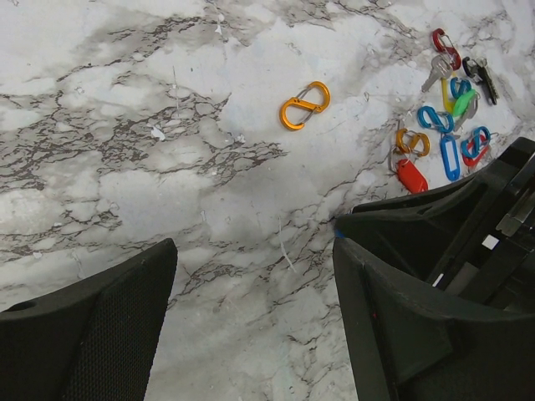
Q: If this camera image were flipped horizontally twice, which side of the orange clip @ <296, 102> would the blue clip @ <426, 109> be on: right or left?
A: Right
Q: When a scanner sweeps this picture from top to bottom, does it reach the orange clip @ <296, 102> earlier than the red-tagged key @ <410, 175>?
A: Yes
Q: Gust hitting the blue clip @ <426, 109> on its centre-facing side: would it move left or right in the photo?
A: Right
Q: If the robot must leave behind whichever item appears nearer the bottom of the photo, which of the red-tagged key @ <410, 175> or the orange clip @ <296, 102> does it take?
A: The orange clip
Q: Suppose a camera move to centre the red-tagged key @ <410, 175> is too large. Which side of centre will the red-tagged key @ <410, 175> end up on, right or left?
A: Left
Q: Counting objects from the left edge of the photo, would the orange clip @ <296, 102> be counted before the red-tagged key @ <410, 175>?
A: Yes
